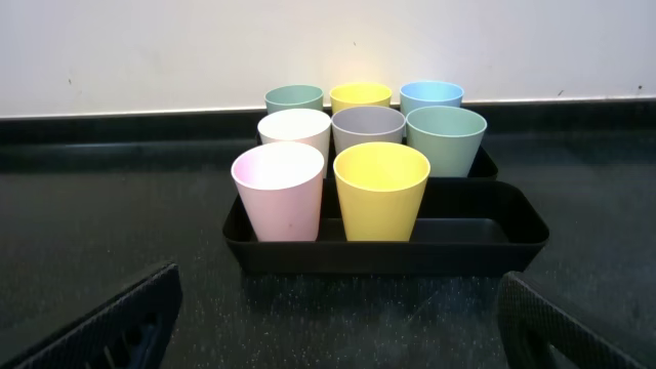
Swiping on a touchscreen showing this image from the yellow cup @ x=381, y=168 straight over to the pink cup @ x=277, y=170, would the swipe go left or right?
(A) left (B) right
A
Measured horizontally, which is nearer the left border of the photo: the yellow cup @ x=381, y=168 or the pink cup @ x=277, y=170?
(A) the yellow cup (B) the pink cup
B
